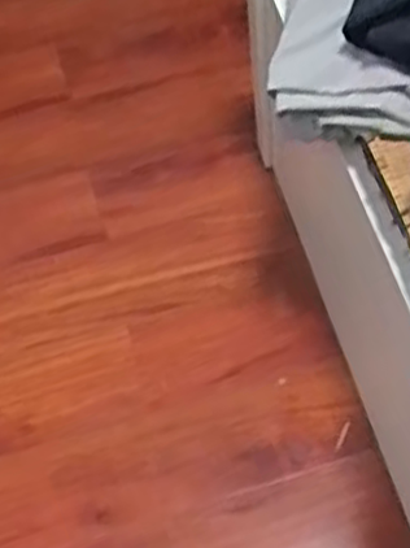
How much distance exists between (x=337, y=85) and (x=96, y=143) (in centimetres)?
65.0

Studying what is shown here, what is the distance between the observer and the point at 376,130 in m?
0.813

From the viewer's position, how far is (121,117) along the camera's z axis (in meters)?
1.435

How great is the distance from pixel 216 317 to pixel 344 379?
8.27 inches

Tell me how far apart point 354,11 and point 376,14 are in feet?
0.089

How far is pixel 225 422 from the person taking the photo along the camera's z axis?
3.631 feet

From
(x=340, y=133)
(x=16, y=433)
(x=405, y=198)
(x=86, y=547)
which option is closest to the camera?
(x=405, y=198)

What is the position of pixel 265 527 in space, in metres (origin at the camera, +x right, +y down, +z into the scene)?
(0.074, 0.316, 1.035)

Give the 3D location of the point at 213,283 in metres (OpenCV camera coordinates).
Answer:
(0.013, 0.015, 1.247)

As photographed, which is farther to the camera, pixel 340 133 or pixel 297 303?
pixel 297 303

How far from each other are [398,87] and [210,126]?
64.6cm

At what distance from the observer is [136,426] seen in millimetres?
1138

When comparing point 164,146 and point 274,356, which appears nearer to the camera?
point 274,356

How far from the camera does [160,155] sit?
1387mm

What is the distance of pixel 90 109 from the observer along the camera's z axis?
1.432 metres

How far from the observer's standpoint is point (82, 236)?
1.317m

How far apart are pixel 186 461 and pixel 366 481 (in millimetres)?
235

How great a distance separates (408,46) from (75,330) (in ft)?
2.115

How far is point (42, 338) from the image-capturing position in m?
1.220

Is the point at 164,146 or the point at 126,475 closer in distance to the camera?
the point at 126,475

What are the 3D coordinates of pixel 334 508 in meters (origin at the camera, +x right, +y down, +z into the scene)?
(0.163, 0.298, 1.052)

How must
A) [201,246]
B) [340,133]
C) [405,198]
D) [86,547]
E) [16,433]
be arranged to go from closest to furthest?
[405,198] → [340,133] → [86,547] → [16,433] → [201,246]

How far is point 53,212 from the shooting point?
53.54 inches
